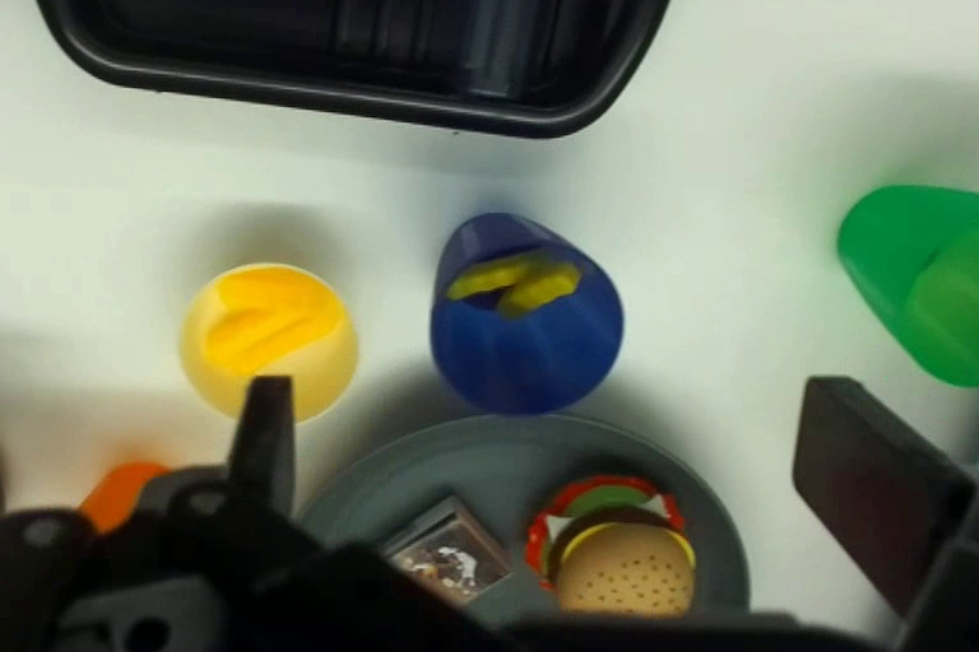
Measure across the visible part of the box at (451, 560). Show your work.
Physical span ≈ 5.2 cm
Endpoints: (416, 518), (479, 593)
Span in the image = √((479 - 416)² + (593 - 518)²) = 98 px
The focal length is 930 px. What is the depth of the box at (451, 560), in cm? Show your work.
Depth = focal length · physical span / span in the image = 930 · 5.2 / 98 = 49.3 cm
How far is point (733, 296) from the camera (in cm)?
45.3
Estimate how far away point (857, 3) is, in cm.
39.8
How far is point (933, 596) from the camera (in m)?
0.09
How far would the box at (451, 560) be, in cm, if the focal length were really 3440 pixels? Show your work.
Depth = focal length · physical span / span in the image = 3440 · 5.2 / 98 = 182.5 cm
